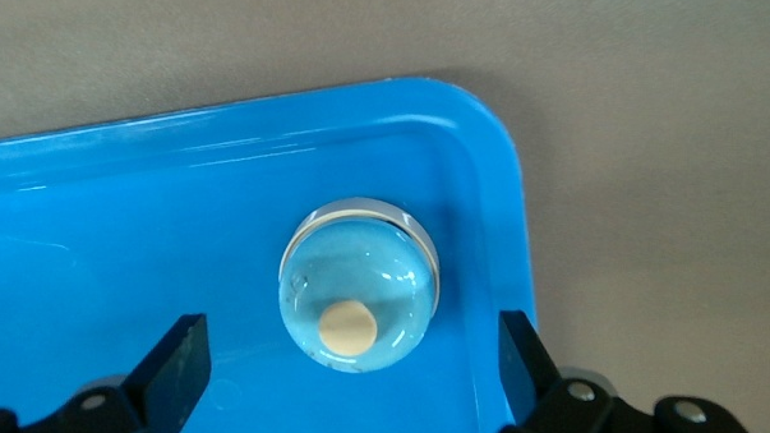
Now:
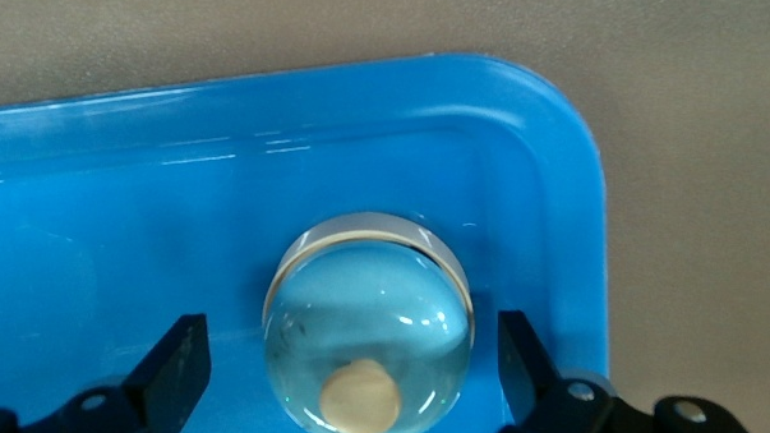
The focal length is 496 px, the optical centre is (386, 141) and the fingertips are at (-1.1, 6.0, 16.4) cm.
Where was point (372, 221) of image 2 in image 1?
[360, 203]
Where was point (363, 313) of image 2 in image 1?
[351, 269]
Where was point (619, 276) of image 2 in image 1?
[543, 241]
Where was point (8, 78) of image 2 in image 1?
[89, 104]
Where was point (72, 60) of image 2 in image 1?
[135, 90]
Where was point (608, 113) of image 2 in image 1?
[536, 116]
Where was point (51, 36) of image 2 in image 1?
[121, 73]
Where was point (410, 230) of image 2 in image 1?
[390, 211]
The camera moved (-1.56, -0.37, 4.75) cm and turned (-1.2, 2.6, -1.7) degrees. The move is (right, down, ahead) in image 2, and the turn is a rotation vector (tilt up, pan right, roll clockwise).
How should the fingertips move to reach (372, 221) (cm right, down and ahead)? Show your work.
In image 1: (360, 203)
Lens distortion: small
With the camera's turn undone = (360, 203) rotated by (1.2, -2.6, 1.7) degrees = (336, 192)
Shift in x = 336 - 372 = -36 px
Pixels from centre = 336 - 386 = -50 px
Depth = (focal length · move right - pixels from centre · move ahead) / shift = (496 · (-1.56) - (-50) · 4.75) / (-36) = (-773.76 - (-237.5)) / (-36) = -536.26 / (-36) = 14.9 cm
Right of the camera = (x - centre x) · depth / focal length = (372 - 386) · 14.9 / 496 = -0.4 cm
Down from the camera = (y - centre y) · depth / focal length = (221 - 141) · 14.9 / 496 = 2.4 cm
From the fingertips = (right, down, depth) - fingertips = (-0.4, 2.4, 14.9) - (-1.1, 6.0, 16.4) = (0.7, -3.6, -1.5) cm
Between the fingers? no
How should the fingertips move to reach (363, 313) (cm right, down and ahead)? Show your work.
In image 1: (351, 269)
Lens distortion: small
With the camera's turn undone = (351, 269) rotated by (1.2, -2.6, 1.7) degrees = (325, 257)
Shift in y = 257 - 313 = -56 px
Pixels from centre = 257 - 141 = 116 px
Depth = (focal length · move down - pixels from centre · move ahead) / shift = (496 · (-0.37) - 116 · 4.75) / (-56) = (-183.52 - 551) / (-56) = -734.52 / (-56) = 13.1 cm
Right of the camera = (x - centre x) · depth / focal length = (363 - 386) · 13.1 / 496 = -0.6 cm
Down from the camera = (y - centre y) · depth / focal length = (313 - 141) · 13.1 / 496 = 4.5 cm
From the fingertips = (right, down, depth) - fingertips = (-0.6, 4.5, 13.1) - (-1.1, 6.0, 16.4) = (0.5, -1.5, -3.3) cm
Between the fingers? maybe
